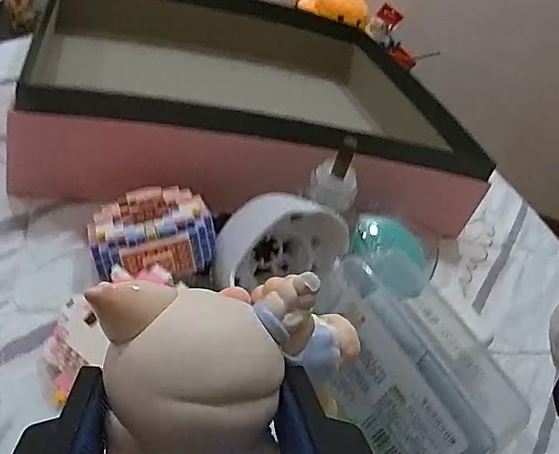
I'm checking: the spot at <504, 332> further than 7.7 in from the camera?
Yep.
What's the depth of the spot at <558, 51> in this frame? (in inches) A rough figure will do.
63 in.
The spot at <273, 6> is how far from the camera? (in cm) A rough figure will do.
43 cm.
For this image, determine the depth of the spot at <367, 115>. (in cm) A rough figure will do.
43 cm.
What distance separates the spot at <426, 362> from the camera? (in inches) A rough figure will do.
6 in.
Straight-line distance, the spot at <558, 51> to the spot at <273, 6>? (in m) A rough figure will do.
1.64 m.
